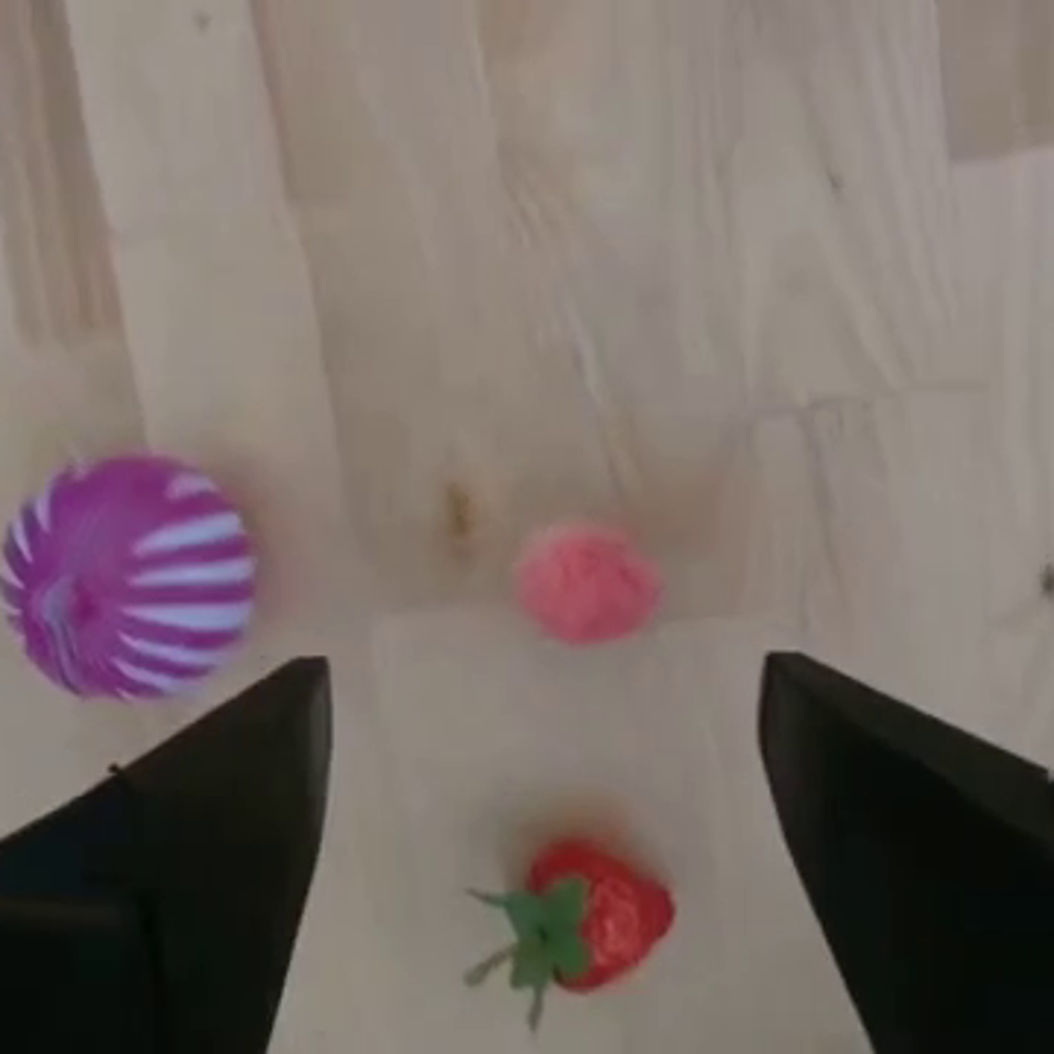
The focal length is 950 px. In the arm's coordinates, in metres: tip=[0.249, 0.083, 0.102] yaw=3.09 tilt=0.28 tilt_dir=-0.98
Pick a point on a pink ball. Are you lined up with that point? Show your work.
Pink ball: at (587, 584)
Where the gripper would land: (576, 559)
Error right in the image ≈ 0.003 m
Error up in the image ≈ -0.005 m
Image right, in the arm's axes = (cos(yaw), sin(yaw)) = (cos(3.09), sin(3.09)) = (-0.999, 0.052)
Image up, in the arm's axes = (-sin(yaw), cos(yaw)) = (-0.052, -0.999)
Move = error right × image right + error up × image up = 0.003 × (-0.999, 0.052) + (-0.005) × (-0.052, -0.999) = (-0.003, 0.005) m
Goal = tip + move = (0.249, 0.083) + (-0.003, 0.005) = (0.246, 0.088) m
Distance to move = √((-0.003)² + 0.005²) = 0.006 m
Lined up (within 0.02 m)? 0.006 < 0.02, so yes
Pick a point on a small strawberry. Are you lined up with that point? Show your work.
Small strawberry: at (587, 912)
Where the gripper would land: (576, 559)
Error right in the image ≈ 0.005 m
Error up in the image ≈ -0.077 m
Image right, in the arm's axes = (cos(yaw), sin(yaw)) = (cos(3.09), sin(3.09)) = (-0.999, 0.052)
Image up, in the arm's axes = (-sin(yaw), cos(yaw)) = (-0.052, -0.999)
Move = error right × image right + error up × image up = 0.005 × (-0.999, 0.052) + (-0.077) × (-0.052, -0.999) = (-0.001, 0.077) m
Goal = tip + move = (0.249, 0.083) + (-0.001, 0.077) = (0.248, 0.160) m
Distance to move = √((-0.001)² + 0.077²) = 0.077 m
Lined up (within 0.02 m)? 0.077 ≥ 0.02, so no
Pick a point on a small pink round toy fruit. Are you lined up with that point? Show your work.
Small pink round toy fruit: at (127, 572)
Where the gripper would land: (576, 559)
Error right in the image ≈ -0.088 m
Error up in the image ≈ -0.001 m
Image right, in the arm's axes = (cos(yaw), sin(yaw)) = (cos(3.09), sin(3.09)) = (-0.999, 0.052)
Image up, in the arm's axes = (-sin(yaw), cos(yaw)) = (-0.052, -0.999)
Move = error right × image right + error up × image up = -0.088 × (-0.999, 0.052) + (-0.001) × (-0.052, -0.999) = (0.088, -0.004) m
Goal = tip + move = (0.249, 0.083) + (0.088, -0.004) = (0.337, 0.079) m
Distance to move = √(0.088² + (-0.004)²) = 0.088 m
Lined up (within 0.02 m)? 0.088 ≥ 0.02, so no
